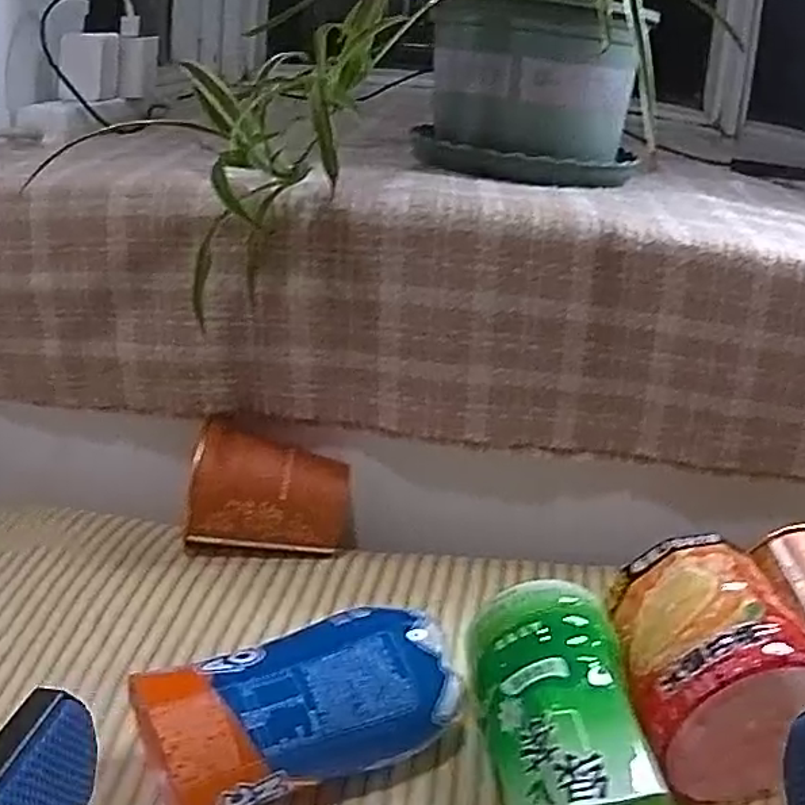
Pushing the green bottle to the orange cup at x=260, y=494 moves it, in depth from the camera, farther
If the green bottle were picked up and set down at the orange cup, it would have traveled across the image to the left.
Sliding the orange cup over to the green bottle would move it in the image in this vertical direction: down.
